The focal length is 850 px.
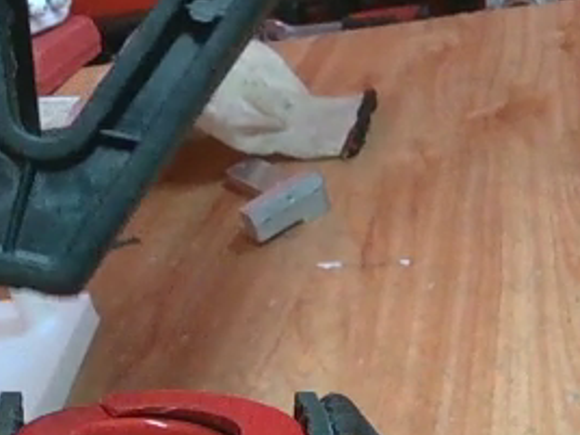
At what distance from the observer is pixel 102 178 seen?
80 millimetres

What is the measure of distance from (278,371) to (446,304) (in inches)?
2.88

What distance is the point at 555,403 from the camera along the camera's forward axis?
0.303 metres

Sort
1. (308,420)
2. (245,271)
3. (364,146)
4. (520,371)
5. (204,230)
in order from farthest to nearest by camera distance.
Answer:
(364,146)
(204,230)
(245,271)
(520,371)
(308,420)

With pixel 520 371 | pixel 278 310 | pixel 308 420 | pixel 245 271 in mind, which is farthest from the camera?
pixel 245 271

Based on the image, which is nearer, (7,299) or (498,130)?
(7,299)

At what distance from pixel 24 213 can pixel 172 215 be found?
15.38 inches

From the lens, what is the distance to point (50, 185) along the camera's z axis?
79mm

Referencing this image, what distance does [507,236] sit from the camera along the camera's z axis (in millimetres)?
386

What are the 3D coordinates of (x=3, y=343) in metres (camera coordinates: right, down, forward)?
(-0.129, 0.057, 0.373)

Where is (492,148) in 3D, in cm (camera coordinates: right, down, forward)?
(10.1, -3.6, 45.0)

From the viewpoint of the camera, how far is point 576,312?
0.338 m

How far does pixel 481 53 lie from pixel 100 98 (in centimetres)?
50.5

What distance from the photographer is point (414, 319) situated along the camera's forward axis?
1.156 feet

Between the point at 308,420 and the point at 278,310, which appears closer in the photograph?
the point at 308,420

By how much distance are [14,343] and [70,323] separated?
2.7 centimetres

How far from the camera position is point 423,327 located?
34.8cm

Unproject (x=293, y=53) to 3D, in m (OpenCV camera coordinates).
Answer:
(0.002, -0.124, 0.636)

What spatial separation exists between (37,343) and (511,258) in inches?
8.11

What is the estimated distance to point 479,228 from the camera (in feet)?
1.298

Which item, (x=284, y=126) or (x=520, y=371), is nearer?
(x=520, y=371)

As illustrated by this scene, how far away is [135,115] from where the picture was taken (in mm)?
80
